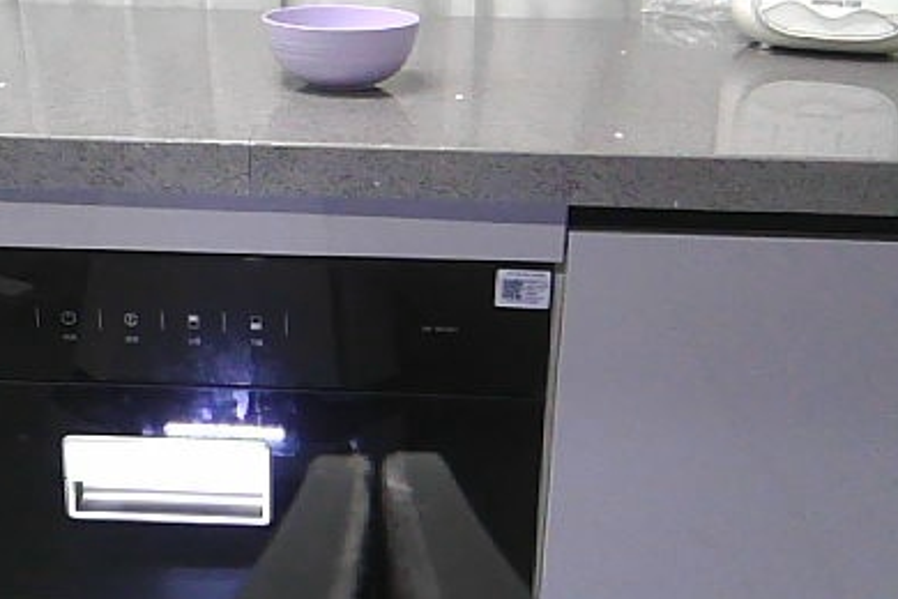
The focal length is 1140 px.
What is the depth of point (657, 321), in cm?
83.5
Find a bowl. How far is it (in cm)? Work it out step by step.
Location: (332, 47)
Endpoints: (272, 47), (411, 47)
Apparent size = 411 − 272 = 139 px
Physical size ≈ 11.2 cm
Distance from the camera = focal length × physical size / apparent size = 1140 × 11.2 / 139 = 91.9 cm
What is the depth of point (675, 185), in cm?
78.5
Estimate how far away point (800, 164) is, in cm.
77.6
